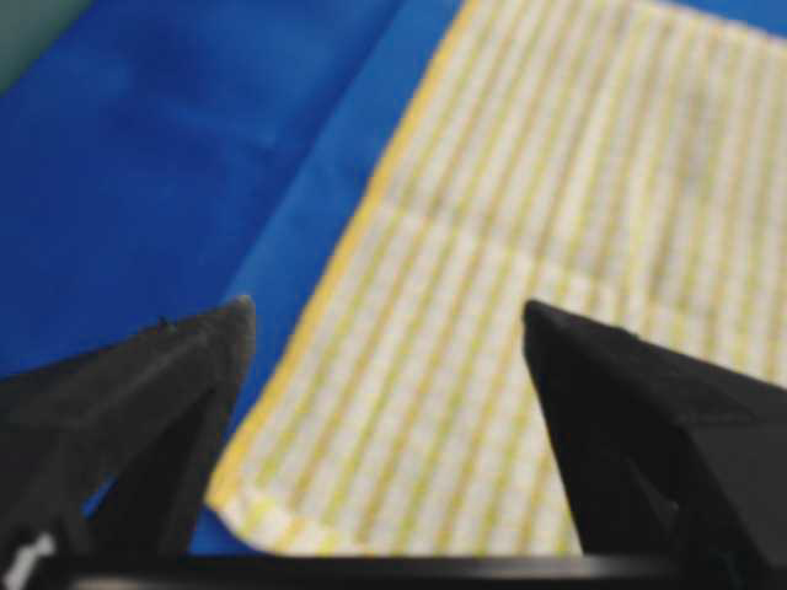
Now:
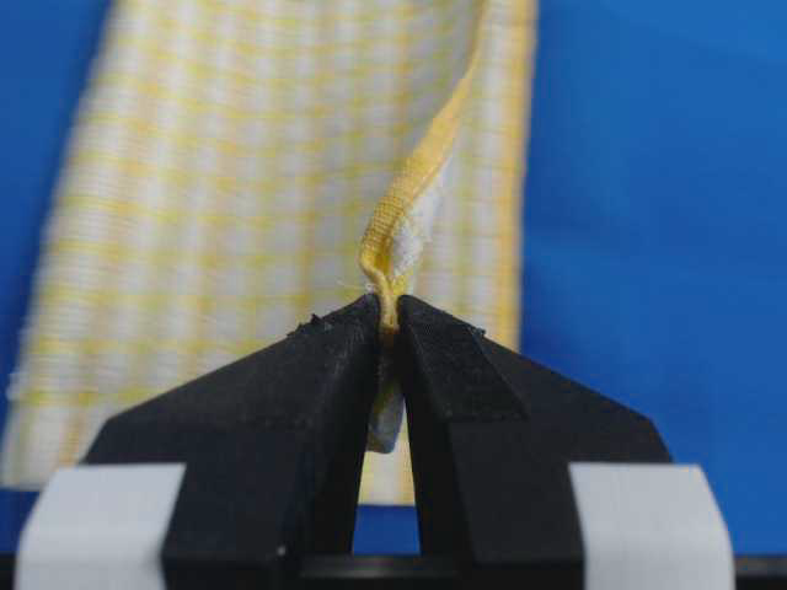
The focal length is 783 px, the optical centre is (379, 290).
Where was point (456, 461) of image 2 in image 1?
on the gripper
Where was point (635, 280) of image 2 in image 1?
out of view
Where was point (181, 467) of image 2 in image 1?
on the gripper
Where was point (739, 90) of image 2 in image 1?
out of view
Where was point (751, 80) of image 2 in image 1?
out of view
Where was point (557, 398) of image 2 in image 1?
on the gripper
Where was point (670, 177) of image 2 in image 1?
out of view
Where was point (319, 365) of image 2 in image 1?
on the gripper
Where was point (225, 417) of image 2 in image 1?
on the gripper
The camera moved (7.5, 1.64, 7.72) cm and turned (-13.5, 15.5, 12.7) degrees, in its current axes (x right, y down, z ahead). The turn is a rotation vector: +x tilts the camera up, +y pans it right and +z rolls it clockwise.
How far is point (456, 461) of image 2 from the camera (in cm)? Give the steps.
Match in image 1: it moves with the camera, so can't triangulate
Estimated depth ≈ 9.1 cm
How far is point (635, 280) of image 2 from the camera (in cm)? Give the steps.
Match in image 1: out of view, so can't triangulate
Estimated depth ≈ 25.6 cm
